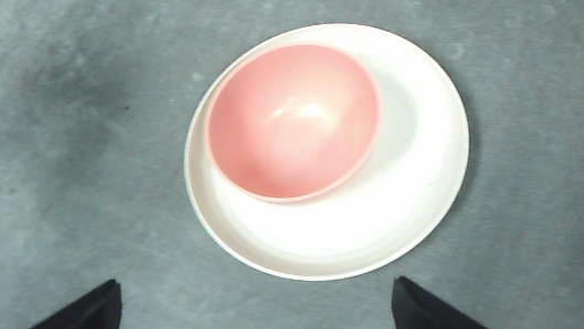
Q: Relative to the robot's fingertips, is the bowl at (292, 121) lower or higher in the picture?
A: Higher.
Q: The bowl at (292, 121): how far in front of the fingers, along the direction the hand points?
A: 285 mm.
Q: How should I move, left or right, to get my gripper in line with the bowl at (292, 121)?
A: Right.
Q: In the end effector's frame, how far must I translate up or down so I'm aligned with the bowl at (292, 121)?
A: Down: 31 mm.
